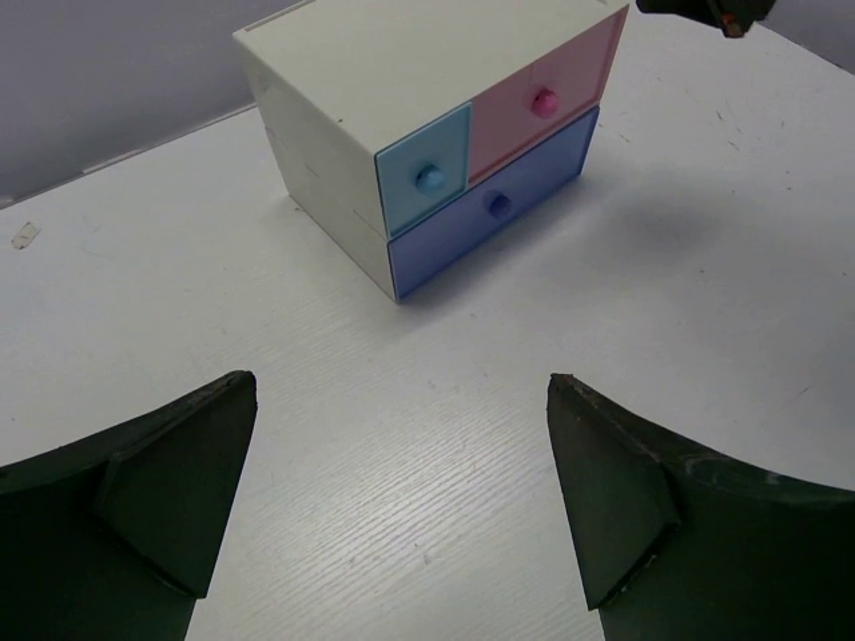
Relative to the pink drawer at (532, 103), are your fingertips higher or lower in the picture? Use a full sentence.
The fingertips are lower in the picture.
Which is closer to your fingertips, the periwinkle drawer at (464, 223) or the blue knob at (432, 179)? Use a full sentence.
Of the periwinkle drawer at (464, 223) and the blue knob at (432, 179), the one with less distance to the fingertips is the blue knob.
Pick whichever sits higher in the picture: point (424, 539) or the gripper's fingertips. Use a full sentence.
In the picture, the gripper's fingertips appear higher than point (424, 539).
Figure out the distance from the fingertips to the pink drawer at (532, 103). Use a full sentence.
The pink drawer at (532, 103) lies roughly 29.2cm from the fingertips.
